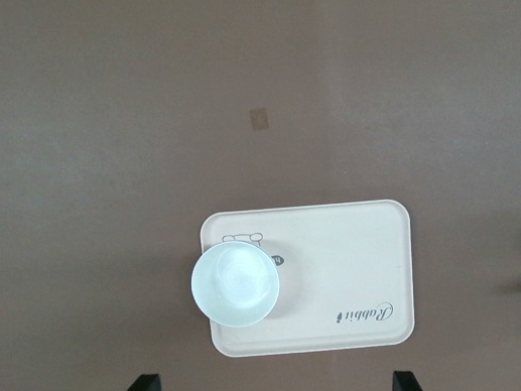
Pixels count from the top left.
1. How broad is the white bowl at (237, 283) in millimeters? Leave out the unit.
119
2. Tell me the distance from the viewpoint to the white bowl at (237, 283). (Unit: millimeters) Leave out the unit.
569
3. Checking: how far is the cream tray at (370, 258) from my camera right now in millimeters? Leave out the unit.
580
